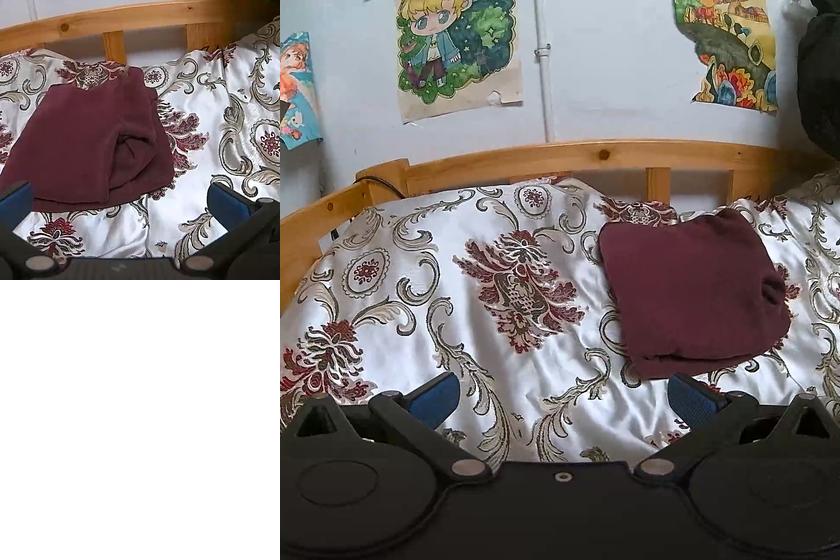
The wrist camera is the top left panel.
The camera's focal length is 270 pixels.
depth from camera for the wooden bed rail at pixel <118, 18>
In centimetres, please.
The wooden bed rail at pixel <118, 18> sits about 55.9 cm away.
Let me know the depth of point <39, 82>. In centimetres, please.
Estimated at 55.7 cm.
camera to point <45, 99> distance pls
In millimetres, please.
503 mm or so.
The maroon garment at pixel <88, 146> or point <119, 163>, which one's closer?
Point <119, 163> is closer.
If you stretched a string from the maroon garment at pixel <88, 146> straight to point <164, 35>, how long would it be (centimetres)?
35.4 cm or so.
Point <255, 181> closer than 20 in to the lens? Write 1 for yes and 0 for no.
1
